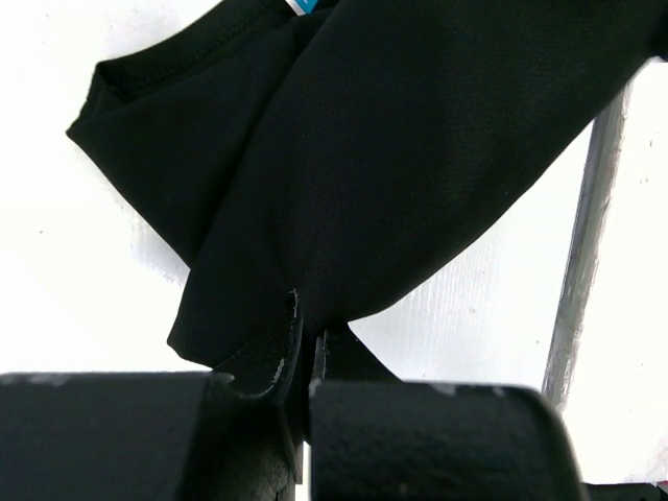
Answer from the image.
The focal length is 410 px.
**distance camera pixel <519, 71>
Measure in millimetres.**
The camera is 126 millimetres from pixel <519, 71>.

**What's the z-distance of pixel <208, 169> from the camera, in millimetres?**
Approximately 159 millimetres.

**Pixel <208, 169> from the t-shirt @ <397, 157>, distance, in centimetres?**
Around 7.5 centimetres.

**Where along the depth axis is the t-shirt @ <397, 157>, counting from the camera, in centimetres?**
It's about 12.8 centimetres away.

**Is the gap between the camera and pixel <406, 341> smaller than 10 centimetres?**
no

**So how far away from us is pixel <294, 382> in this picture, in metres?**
Estimated at 0.072 metres.

